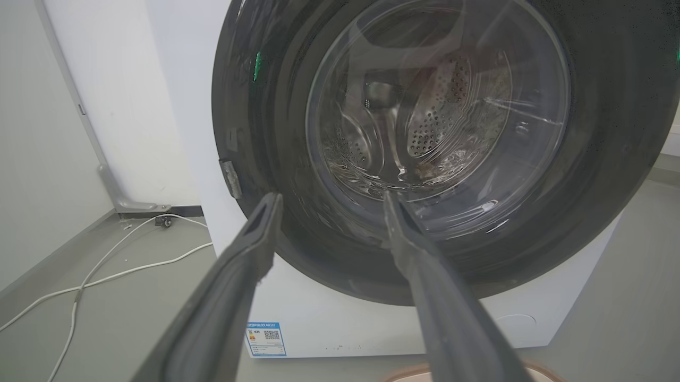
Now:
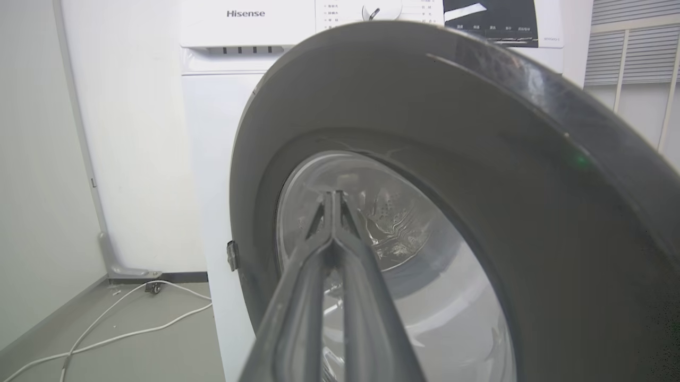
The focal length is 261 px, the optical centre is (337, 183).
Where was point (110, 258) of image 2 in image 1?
[115, 192]
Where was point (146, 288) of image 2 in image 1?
[156, 222]
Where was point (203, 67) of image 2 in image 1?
out of view
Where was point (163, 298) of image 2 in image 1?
[175, 231]
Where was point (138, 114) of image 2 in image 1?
[117, 21]
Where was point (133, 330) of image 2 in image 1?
[144, 263]
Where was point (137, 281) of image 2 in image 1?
[147, 215]
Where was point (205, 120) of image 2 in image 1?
out of view
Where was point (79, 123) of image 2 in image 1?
[53, 37]
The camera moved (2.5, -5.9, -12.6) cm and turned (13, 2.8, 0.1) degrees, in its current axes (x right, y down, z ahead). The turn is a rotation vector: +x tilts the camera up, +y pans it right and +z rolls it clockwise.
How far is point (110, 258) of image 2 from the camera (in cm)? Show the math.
In image 1: (115, 192)
Lens distortion: too large to triangulate
Depth by eye ≈ 103.4 cm
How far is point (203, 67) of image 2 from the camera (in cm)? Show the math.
In image 1: out of view, so can't triangulate
Depth by eye ≈ 38.2 cm
